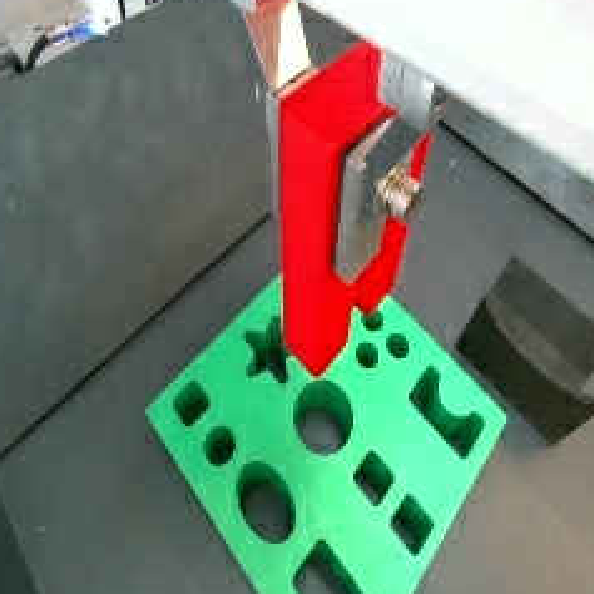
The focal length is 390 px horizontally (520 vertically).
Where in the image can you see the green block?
(334, 447)

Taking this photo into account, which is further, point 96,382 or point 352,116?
point 96,382

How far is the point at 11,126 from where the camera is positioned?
13.54 inches

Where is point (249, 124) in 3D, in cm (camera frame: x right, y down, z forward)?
(-5.7, -15.6, 47.4)

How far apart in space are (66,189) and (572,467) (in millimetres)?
529

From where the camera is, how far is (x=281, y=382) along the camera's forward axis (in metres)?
0.408

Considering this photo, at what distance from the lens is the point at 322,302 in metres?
0.159

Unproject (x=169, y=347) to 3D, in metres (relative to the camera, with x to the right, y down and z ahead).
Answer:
(-0.138, 0.041, 0.422)

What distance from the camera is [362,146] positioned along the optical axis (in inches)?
4.69

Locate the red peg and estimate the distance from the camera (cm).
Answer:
(327, 204), 13.0 cm

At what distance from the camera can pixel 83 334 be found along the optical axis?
39.2cm

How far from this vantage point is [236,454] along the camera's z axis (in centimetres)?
32.6

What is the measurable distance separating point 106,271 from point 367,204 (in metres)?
0.350

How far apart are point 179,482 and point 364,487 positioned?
0.566 feet

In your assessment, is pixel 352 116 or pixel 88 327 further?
pixel 88 327

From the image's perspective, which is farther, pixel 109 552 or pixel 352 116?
pixel 109 552

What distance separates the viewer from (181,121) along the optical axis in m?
0.432

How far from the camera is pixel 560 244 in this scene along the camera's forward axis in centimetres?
50.1

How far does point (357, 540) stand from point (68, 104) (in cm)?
39.0

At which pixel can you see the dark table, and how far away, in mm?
(186, 334), 430 mm
